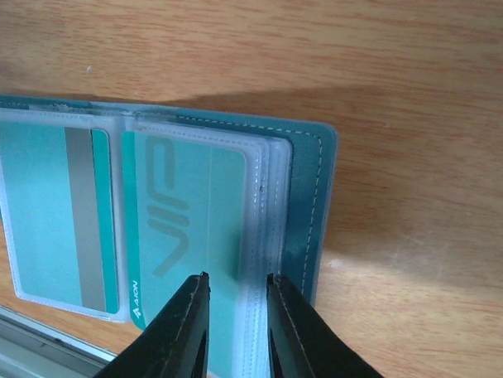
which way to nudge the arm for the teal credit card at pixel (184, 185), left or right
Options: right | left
left
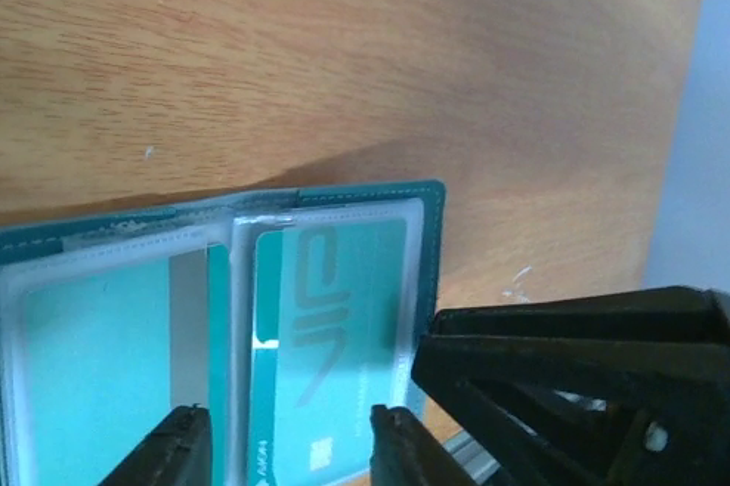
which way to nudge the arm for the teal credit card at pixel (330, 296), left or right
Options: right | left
right
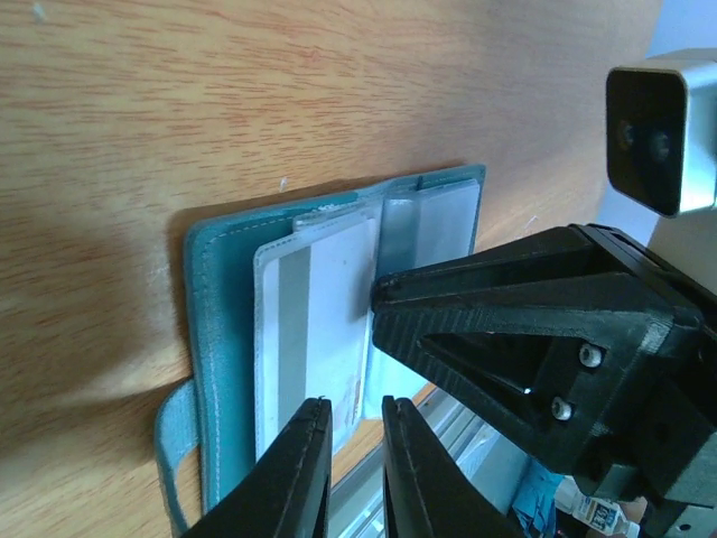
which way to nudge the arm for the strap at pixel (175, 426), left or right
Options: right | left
left
